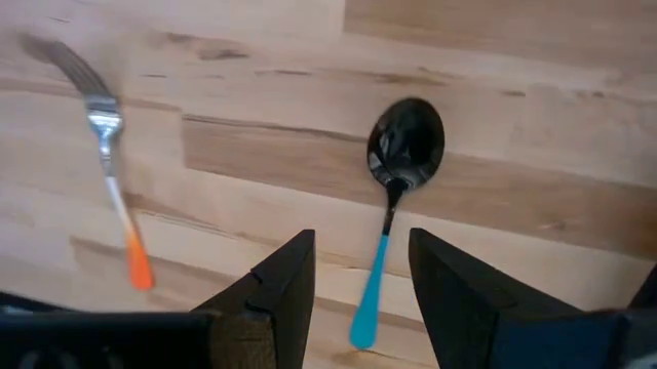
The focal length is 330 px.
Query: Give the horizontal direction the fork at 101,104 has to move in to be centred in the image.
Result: Right
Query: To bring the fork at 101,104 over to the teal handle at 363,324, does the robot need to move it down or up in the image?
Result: Down
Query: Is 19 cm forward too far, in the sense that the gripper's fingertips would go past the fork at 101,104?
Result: Yes
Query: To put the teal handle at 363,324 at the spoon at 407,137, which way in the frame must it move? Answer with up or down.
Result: Up
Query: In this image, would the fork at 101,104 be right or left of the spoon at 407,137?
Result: Left
